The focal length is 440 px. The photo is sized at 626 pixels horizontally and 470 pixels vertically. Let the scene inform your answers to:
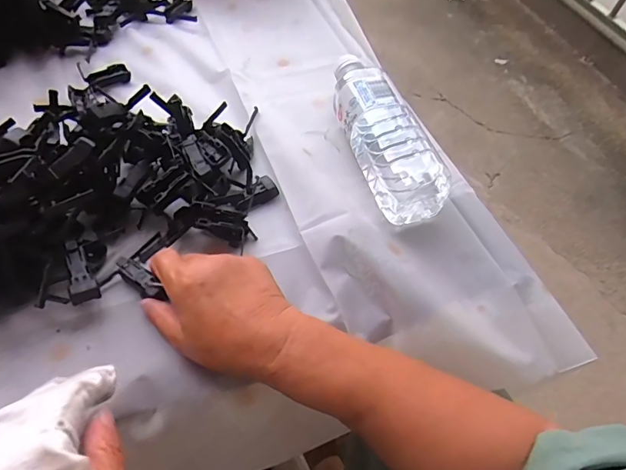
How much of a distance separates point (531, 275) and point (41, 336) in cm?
39.6

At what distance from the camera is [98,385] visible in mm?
253

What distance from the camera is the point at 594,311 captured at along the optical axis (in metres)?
1.008

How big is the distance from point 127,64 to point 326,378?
446mm

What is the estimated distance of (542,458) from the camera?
10.26 inches

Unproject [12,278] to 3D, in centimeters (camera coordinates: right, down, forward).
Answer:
(-21.4, 3.1, 31.4)

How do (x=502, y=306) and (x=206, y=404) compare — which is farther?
(x=502, y=306)

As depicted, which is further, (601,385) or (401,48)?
(401,48)

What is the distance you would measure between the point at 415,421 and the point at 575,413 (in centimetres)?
74.1

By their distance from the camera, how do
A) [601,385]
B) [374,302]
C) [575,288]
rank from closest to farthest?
[374,302], [601,385], [575,288]

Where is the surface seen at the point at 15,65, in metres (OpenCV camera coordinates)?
(-0.338, -0.193, 0.501)

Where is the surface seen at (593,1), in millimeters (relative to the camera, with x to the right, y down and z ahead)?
(1102, -916, 1731)

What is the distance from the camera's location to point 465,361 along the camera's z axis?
1.143 ft

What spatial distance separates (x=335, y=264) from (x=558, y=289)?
929mm

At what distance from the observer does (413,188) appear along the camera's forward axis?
1.239ft

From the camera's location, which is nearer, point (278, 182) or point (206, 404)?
point (206, 404)

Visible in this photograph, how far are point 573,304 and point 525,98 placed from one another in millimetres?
769

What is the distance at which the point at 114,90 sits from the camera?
1.635 feet

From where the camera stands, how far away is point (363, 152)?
423 millimetres

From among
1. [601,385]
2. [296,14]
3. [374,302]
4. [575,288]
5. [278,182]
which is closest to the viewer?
[374,302]

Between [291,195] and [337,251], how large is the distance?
0.076 meters

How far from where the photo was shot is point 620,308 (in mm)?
1012

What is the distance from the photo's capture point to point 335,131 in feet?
1.571
